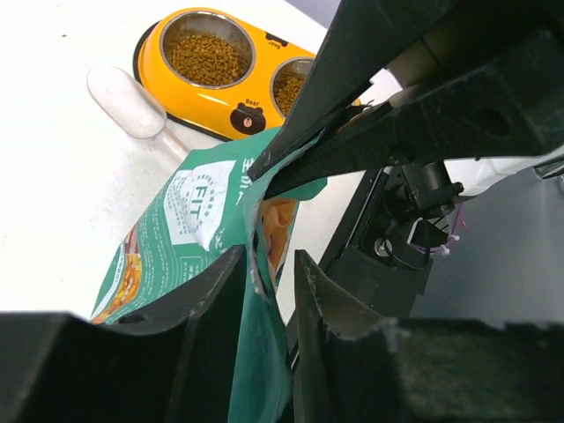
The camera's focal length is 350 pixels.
Which is the far one, the surface at (x=366, y=226) or the surface at (x=66, y=246)?
The surface at (x=366, y=226).
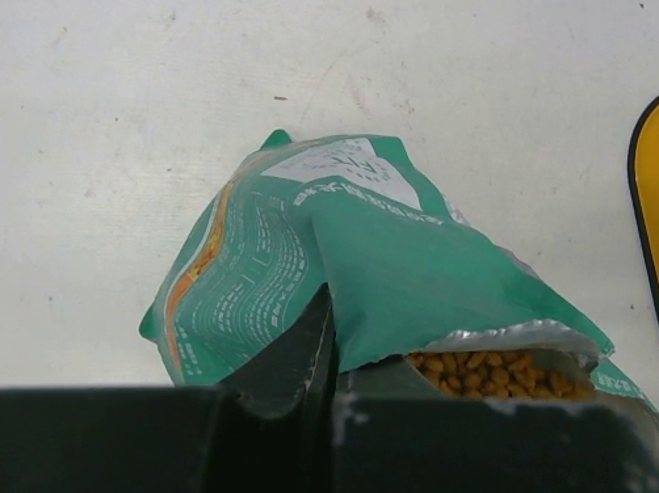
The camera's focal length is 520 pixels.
Which is the far one, the surface at (x=588, y=134) or the surface at (x=437, y=434)?
The surface at (x=588, y=134).
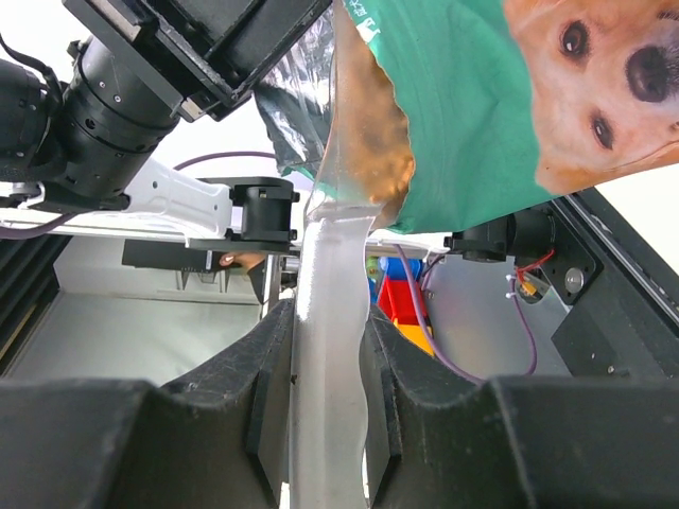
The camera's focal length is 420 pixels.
Which is the far one, the surface at (x=289, y=385) or the surface at (x=70, y=347)?
The surface at (x=70, y=347).
